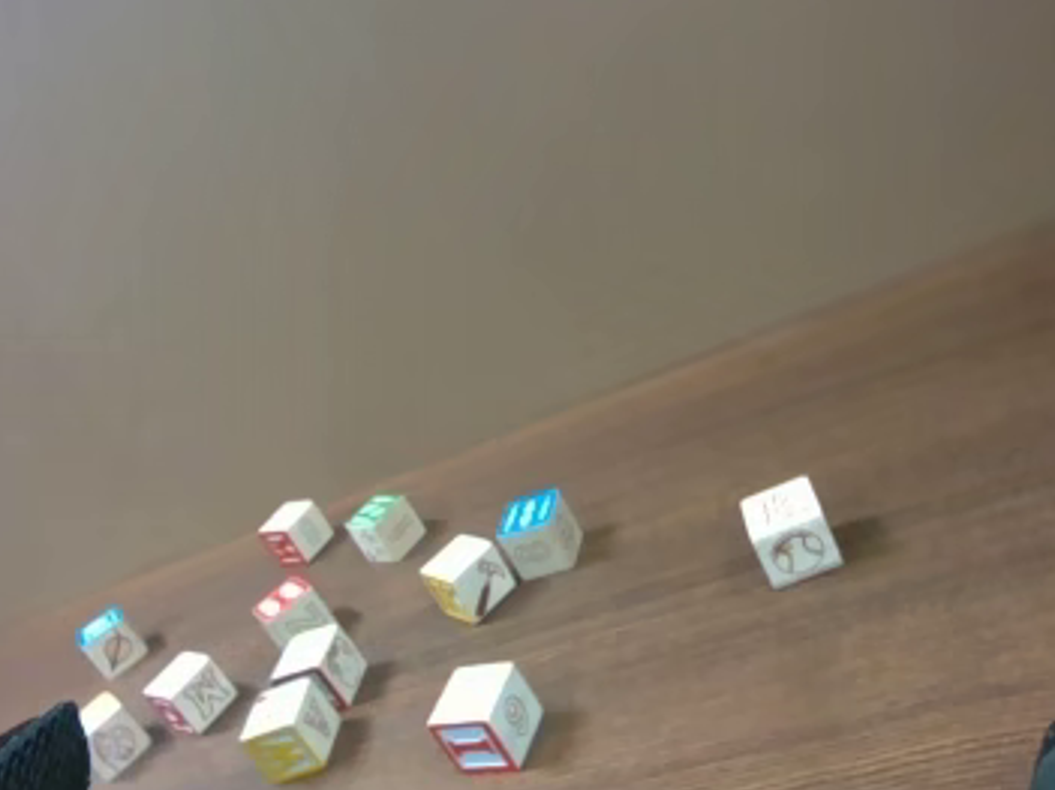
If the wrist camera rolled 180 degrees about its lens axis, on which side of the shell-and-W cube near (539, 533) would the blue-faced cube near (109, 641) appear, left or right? Right
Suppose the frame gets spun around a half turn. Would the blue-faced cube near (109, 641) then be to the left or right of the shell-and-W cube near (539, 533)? Right
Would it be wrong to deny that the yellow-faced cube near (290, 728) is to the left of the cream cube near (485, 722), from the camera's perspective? Yes
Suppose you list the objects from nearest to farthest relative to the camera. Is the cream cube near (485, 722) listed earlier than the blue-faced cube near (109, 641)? Yes
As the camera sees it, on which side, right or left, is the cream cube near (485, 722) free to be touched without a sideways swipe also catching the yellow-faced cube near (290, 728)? Right
